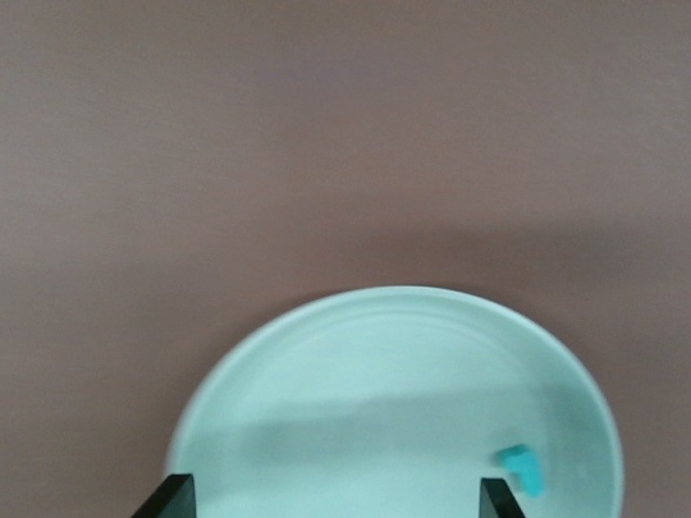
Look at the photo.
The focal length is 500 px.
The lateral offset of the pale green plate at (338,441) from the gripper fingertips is 0.2 inches left.
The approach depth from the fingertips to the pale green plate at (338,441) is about 2.7 inches.
